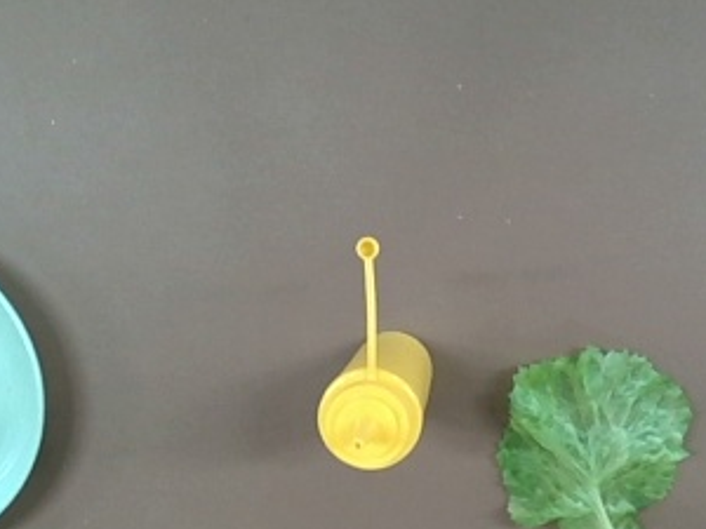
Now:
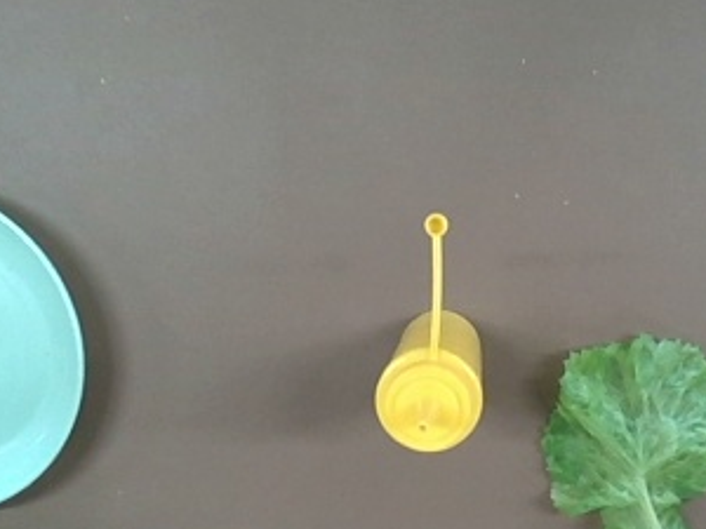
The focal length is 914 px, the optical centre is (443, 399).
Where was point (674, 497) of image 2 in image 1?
[629, 505]
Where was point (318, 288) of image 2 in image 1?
[271, 314]
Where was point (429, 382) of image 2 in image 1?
[367, 400]
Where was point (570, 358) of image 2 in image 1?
[519, 373]
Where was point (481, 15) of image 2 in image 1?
[416, 43]
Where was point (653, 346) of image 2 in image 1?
[600, 358]
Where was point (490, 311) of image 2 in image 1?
[439, 330]
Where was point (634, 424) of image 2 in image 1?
[585, 435]
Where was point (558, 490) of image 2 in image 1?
[516, 503]
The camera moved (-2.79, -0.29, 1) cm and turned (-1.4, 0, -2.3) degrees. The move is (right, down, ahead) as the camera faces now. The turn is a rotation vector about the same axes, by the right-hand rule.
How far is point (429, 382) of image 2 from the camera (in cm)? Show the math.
In image 1: (367, 400)
Lens distortion: small
With the camera's turn undone = (367, 400) rotated by (1.4, 0, 2.3) degrees = (367, 375)
Parallax in x = 367 - 429 = -62 px
Pixels from centre = 367 - 443 = -76 px
Depth = (focal length × move right - pixels from centre × move ahead) / parallax = (914 × (-2.79) - (-76) × 1) / (-62) = (-2550.06 - (-76)) / (-62) = -2474.06 / (-62) = 39.9 cm
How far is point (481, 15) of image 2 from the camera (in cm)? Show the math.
In image 1: (416, 43)
Lens distortion: small
With the camera's turn undone = (416, 43) rotated by (1.4, 0, 2.3) degrees = (431, 16)
Parallax in x = 431 - 481 = -50 px
Pixels from centre = 431 - 443 = -12 px
Depth = (focal length × move right - pixels from centre × move ahead) / parallax = (914 × (-2.79) - (-12) × 1) / (-50) = (-2550.06 - (-12)) / (-50) = -2538.06 / (-50) = 50.8 cm
